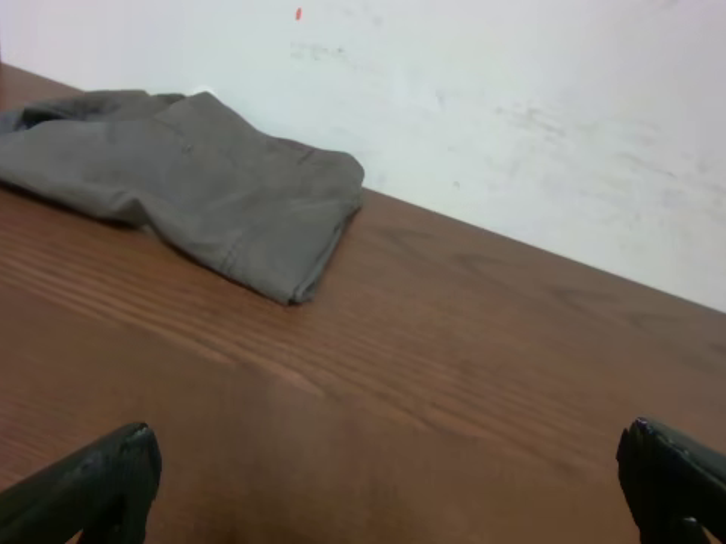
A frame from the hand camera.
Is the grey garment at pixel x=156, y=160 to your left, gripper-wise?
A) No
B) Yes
B)

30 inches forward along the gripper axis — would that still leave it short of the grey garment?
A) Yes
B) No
B)

